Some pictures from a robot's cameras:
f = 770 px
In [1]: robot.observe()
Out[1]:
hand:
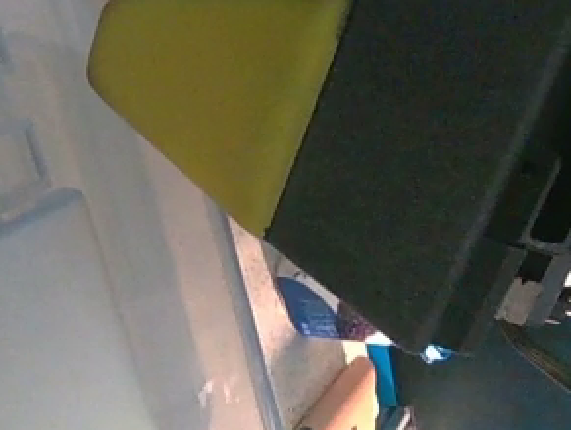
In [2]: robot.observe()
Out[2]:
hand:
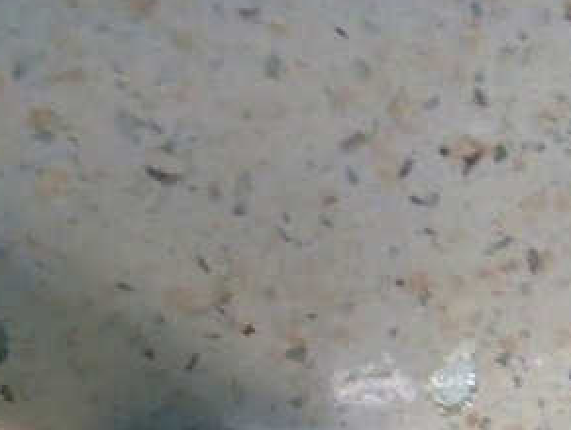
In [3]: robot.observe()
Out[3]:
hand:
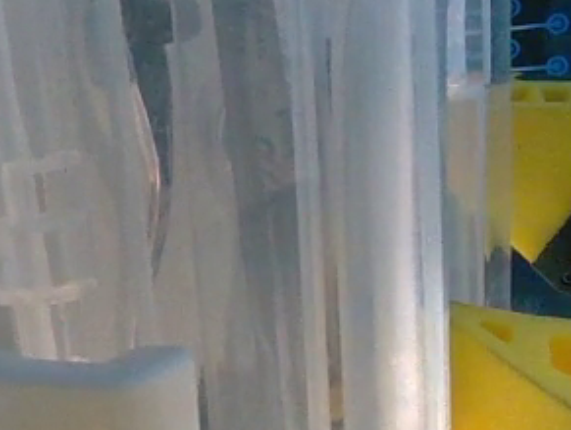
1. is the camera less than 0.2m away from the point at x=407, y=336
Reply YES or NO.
YES
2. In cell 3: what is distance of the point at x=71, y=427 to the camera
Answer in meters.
0.077
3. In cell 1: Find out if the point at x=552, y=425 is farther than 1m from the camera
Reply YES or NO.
NO
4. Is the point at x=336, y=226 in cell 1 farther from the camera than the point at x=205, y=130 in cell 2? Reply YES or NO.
YES
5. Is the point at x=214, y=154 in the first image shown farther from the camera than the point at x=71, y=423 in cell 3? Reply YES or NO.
YES
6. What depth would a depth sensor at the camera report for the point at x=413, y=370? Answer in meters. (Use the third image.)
0.123
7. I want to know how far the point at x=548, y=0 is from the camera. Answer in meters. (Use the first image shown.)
0.102
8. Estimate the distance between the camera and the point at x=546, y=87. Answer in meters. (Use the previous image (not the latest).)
0.100
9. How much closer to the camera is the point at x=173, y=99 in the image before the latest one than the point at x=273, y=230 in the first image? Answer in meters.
0.030
